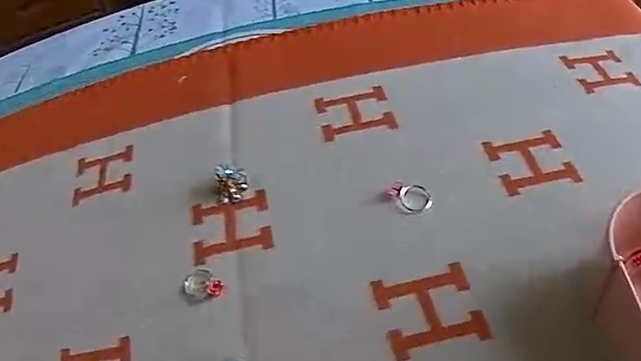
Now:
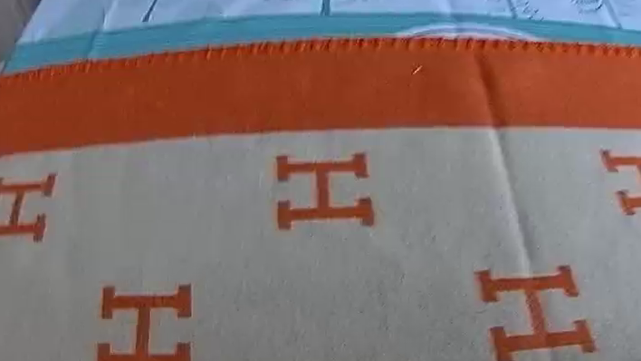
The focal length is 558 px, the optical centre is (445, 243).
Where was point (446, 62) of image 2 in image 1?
[205, 66]
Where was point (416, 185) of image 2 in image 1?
[162, 157]
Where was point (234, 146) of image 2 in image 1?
[55, 160]
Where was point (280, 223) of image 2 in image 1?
[74, 201]
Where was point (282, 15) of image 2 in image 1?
[103, 64]
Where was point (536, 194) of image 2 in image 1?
[250, 143]
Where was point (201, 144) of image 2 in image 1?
[36, 164]
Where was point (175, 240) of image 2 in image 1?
[13, 227]
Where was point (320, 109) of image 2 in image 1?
[111, 122]
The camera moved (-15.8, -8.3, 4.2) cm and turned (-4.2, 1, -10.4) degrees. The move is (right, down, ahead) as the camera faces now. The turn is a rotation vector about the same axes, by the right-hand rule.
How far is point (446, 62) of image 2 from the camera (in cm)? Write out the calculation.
Same point in image 1: (205, 66)
Lens distortion: too large to triangulate
Depth by eye ≈ 32.4 cm
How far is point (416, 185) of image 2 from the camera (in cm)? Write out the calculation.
Same point in image 1: (162, 157)
Lens distortion: too large to triangulate
Depth by eye ≈ 27.3 cm
